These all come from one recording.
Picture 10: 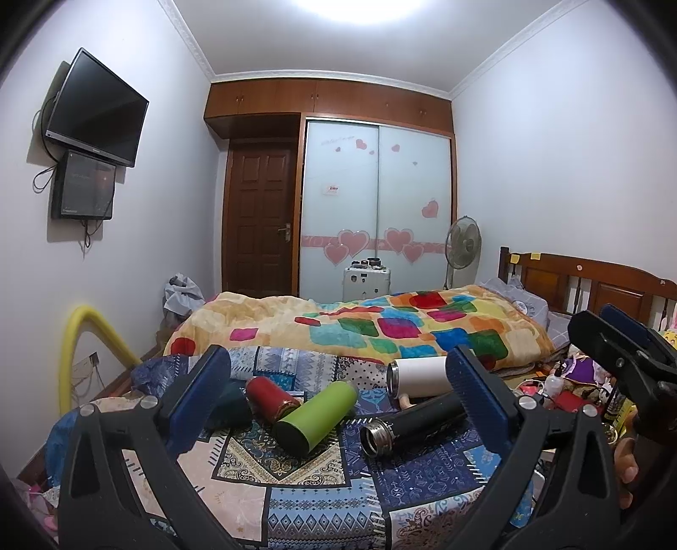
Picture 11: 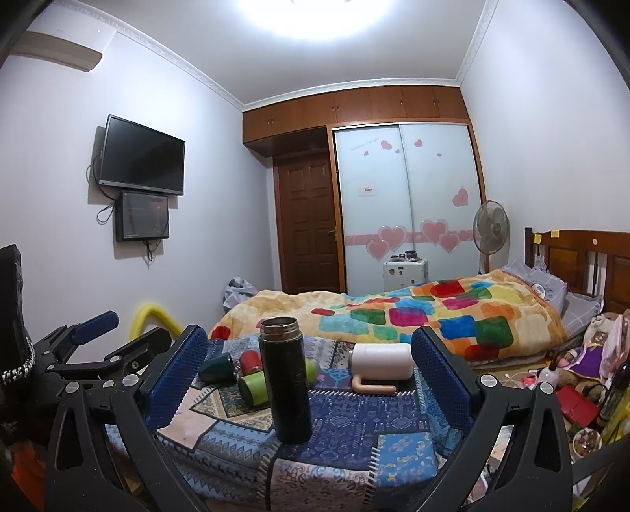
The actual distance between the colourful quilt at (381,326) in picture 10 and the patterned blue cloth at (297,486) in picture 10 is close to 0.760m.
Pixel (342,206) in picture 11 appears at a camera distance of 2.355m.
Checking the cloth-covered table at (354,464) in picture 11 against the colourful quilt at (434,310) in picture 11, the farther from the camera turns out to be the colourful quilt.
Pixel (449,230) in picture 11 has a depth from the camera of 2.048m.
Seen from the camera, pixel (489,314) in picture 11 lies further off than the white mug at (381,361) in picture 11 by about 0.308m.
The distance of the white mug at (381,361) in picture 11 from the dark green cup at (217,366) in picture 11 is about 0.365m.
